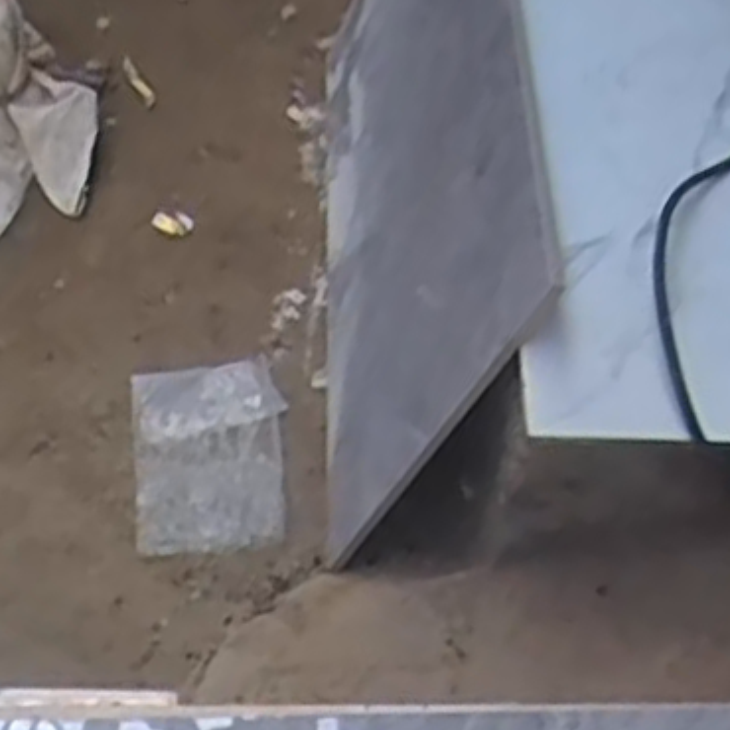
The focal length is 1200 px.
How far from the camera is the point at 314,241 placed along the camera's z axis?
3.548 ft

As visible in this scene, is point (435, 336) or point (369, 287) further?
point (369, 287)

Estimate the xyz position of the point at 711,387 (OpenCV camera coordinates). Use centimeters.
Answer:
(18.8, 1.4, 66.0)

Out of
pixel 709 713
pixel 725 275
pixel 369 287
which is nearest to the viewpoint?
pixel 709 713

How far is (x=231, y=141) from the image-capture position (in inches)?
46.70

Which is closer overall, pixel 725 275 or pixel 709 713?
pixel 709 713

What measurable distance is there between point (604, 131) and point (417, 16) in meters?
0.301

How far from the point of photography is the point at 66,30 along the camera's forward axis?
4.175 feet

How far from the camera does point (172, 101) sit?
1208 mm

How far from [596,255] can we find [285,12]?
27.93 inches

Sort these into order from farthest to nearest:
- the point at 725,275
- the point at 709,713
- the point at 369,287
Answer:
the point at 369,287 > the point at 725,275 > the point at 709,713

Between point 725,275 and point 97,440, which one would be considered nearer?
point 725,275

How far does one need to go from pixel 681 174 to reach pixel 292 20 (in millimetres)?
655

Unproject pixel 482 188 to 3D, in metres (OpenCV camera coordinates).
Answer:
(0.073, -0.109, 0.776)

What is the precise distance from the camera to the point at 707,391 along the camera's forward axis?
0.658 m

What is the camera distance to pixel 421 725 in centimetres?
54.4

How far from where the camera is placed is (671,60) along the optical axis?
852mm

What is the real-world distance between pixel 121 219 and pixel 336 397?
30.1 centimetres

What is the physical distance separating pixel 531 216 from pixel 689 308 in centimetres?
10.4

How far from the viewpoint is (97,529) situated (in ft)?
2.882

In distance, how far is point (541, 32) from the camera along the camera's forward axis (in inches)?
34.00

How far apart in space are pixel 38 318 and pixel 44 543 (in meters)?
0.224

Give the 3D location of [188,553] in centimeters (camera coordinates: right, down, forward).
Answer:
(-13.0, 13.8, 86.3)
